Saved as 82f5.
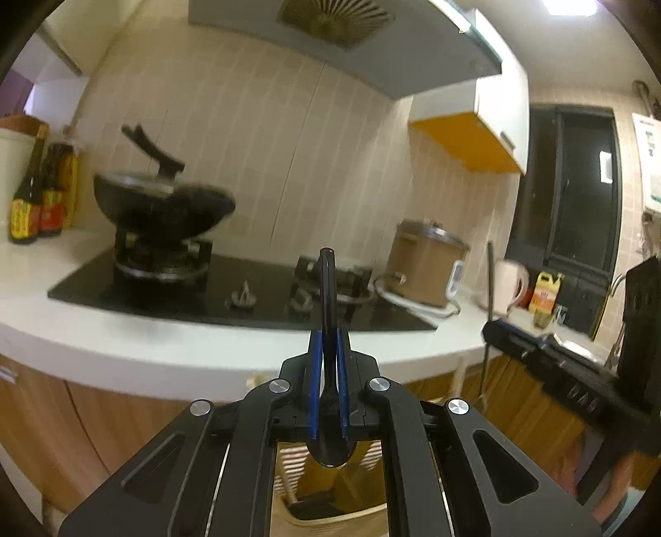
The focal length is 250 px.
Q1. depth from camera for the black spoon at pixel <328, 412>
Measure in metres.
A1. 0.089 metres

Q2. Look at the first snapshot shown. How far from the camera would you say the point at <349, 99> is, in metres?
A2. 0.784 metres

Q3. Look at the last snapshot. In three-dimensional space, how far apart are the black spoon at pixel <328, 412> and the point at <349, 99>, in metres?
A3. 0.991 metres

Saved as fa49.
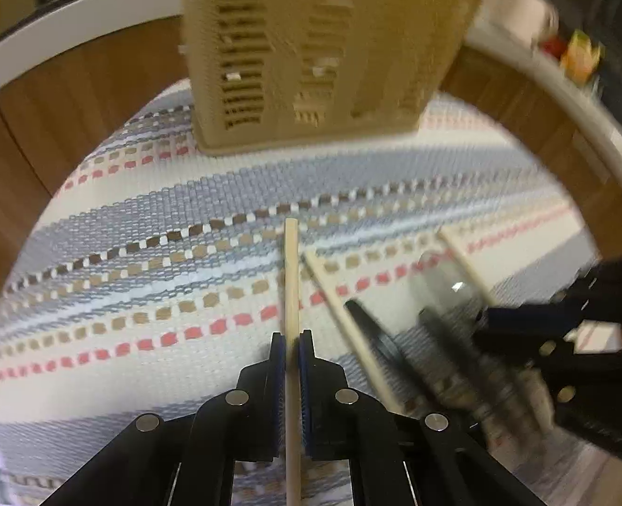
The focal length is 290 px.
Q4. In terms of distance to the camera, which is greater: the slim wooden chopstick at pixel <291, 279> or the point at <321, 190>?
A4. the point at <321, 190>

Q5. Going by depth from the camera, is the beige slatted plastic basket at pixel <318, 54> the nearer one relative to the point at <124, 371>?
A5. no

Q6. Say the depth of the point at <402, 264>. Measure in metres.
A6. 0.164 metres

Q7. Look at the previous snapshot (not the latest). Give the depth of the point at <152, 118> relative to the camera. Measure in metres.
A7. 0.521 metres

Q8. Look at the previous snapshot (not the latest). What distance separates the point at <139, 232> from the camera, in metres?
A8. 0.346 metres

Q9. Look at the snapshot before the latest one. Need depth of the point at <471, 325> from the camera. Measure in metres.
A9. 0.651 metres

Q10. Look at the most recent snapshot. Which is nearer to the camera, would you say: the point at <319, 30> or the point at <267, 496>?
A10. the point at <267, 496>

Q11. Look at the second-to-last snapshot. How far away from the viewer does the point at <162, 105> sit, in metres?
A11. 0.520 metres

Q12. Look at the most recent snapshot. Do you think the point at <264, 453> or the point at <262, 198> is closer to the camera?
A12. the point at <264, 453>

